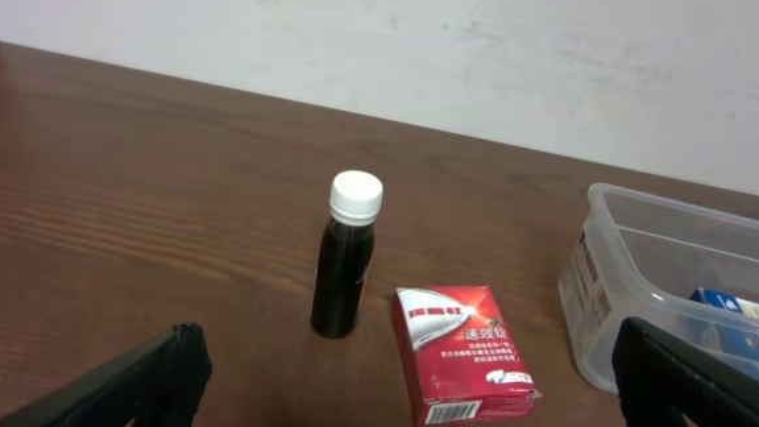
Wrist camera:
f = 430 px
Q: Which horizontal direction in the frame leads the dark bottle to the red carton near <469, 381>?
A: right
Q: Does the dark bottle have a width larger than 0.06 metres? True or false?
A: false
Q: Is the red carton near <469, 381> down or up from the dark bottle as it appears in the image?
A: down
